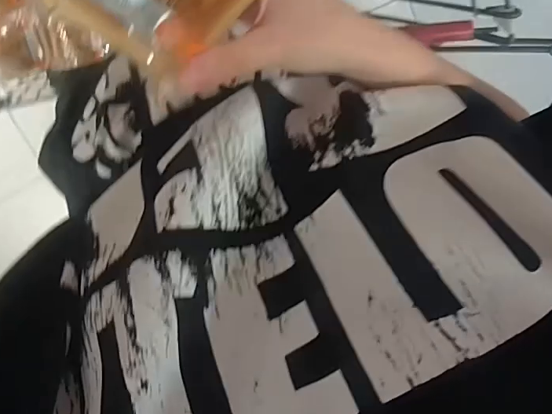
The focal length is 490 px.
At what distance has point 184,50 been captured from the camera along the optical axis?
0.698 feet

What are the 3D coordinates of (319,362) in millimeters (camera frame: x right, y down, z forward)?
(18, 64, 192)

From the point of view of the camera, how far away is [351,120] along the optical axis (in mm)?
273

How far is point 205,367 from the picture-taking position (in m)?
0.208

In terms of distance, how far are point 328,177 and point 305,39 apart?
7.3 centimetres

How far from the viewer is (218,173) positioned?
257 mm

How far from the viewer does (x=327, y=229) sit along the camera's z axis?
0.240 metres

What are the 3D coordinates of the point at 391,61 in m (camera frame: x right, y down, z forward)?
(0.066, -0.082, 0.262)

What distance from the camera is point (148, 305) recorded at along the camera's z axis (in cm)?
20.3

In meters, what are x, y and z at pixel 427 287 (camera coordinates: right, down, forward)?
(0.064, 0.036, 0.198)

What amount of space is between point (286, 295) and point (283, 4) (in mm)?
144

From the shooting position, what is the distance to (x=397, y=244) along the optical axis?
0.708 ft

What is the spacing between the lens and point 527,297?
0.175 m

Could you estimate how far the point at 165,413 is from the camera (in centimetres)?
19.2

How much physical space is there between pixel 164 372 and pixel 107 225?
0.097m
